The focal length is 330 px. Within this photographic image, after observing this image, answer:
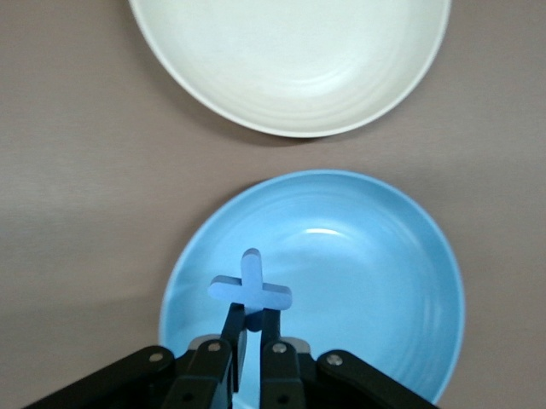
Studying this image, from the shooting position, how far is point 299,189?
0.21 m

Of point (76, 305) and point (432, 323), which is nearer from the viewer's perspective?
point (76, 305)

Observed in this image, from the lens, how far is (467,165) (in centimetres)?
25.0

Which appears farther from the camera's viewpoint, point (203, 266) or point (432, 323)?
point (432, 323)

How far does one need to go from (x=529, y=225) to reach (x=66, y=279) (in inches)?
13.40

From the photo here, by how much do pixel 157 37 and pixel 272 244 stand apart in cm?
14.2

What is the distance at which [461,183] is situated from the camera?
0.819 feet

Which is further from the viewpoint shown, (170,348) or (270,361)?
(170,348)

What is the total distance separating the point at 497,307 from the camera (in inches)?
10.28

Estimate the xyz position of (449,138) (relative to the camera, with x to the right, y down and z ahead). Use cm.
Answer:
(13.0, -5.2, 24.6)

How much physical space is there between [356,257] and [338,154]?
0.240 feet

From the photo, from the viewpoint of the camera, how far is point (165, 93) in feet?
0.69

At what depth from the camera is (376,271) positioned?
23.3 centimetres

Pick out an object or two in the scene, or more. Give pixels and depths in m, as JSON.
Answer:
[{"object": "blue cross-shaped letter", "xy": [251, 287], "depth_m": 0.144}, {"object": "blue plate", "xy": [368, 273], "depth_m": 0.233}]

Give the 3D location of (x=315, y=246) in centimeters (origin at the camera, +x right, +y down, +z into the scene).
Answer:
(2.7, 2.6, 22.6)

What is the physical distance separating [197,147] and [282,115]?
0.195ft

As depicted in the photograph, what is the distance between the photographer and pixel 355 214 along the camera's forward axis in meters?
0.22

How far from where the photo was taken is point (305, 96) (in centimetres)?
22.0
